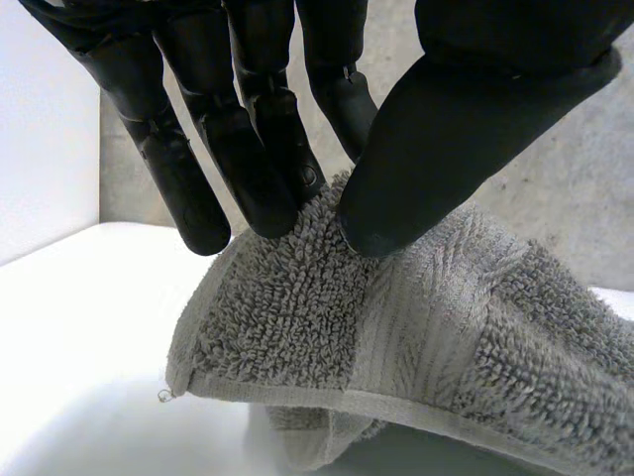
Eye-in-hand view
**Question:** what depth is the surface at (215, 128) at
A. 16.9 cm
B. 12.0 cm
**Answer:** B.

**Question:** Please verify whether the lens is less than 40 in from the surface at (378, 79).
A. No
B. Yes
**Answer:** B.

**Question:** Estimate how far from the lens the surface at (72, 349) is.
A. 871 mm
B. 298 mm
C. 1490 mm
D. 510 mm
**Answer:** B.

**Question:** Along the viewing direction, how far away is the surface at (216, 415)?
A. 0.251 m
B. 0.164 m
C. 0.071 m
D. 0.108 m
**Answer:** A.

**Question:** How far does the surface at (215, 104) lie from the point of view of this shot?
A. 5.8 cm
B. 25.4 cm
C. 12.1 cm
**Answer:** C.

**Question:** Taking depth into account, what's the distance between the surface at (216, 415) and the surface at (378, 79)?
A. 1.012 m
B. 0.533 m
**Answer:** B.

